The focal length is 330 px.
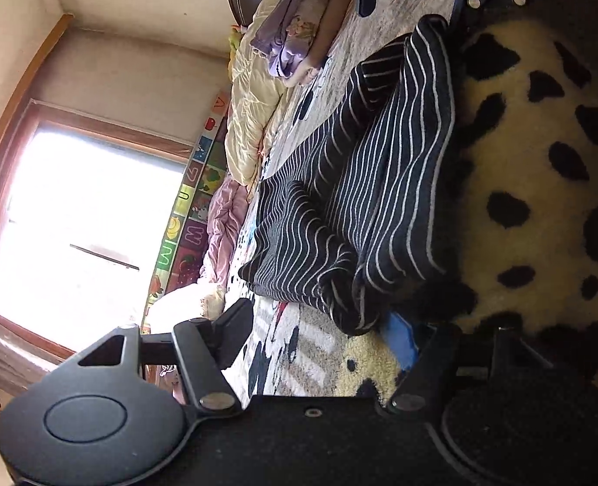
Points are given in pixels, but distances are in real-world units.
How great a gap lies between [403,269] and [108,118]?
2277 millimetres

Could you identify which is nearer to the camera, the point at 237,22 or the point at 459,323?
the point at 459,323

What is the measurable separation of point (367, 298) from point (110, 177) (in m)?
2.193

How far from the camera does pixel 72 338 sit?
1679 millimetres

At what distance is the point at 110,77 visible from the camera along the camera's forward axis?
1.786 m

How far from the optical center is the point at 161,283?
175.8 cm

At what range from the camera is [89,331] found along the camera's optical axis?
1716 millimetres

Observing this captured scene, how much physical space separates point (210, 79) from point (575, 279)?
2.311 meters

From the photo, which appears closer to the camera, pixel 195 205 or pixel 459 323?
pixel 459 323

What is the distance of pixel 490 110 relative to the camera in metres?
0.108

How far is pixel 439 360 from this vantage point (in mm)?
73

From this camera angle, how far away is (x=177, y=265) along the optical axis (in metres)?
1.802

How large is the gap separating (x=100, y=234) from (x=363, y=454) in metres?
2.184

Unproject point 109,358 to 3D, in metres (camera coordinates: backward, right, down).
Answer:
(-0.076, -0.054, 0.033)

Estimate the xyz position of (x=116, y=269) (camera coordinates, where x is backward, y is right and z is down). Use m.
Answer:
(-1.814, -1.154, 0.175)

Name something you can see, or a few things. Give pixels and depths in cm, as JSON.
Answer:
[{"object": "blanket", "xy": [543, 178], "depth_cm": 8.4}, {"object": "cream quilt", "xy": [251, 125], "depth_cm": 117.8}]

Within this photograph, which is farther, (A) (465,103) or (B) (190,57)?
(B) (190,57)

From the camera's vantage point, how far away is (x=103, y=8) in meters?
1.500
